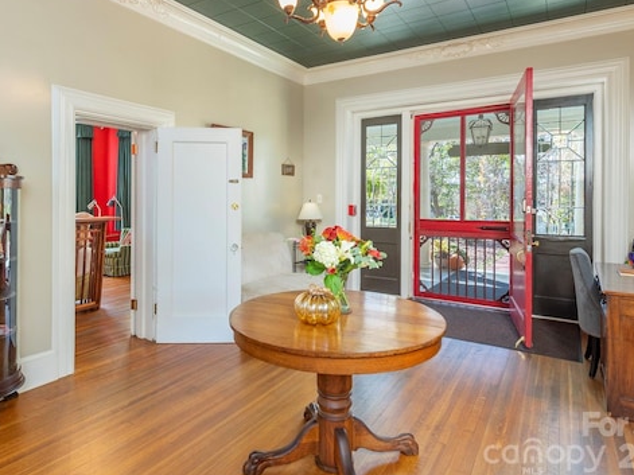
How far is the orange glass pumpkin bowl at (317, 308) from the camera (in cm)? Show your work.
Edge pixels: (293, 305), (341, 305)
Real span ~ 21.4 cm
Apparent span = 341 - 293 = 48 px
Focal length ~ 420 px
Distance = focal length * real span / apparent span = 420 * 21.4 / 48 = 187.2 cm
